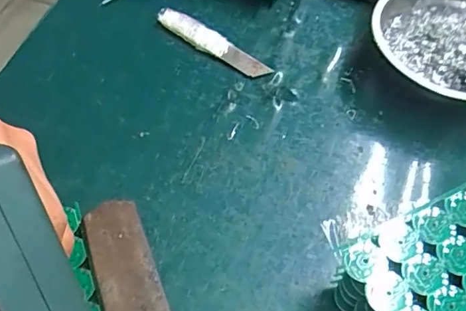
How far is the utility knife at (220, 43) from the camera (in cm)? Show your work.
Edge pixels: (158, 12), (267, 75)
Actual size parallel to the image plane ≈ 10.3 cm
Apparent size = √((267 - 158)² + (75 - 12)²) = 126 px
Focal length ≈ 460 px
Distance = focal length × actual size / apparent size = 460 × 10.3 / 126 = 37.6 cm
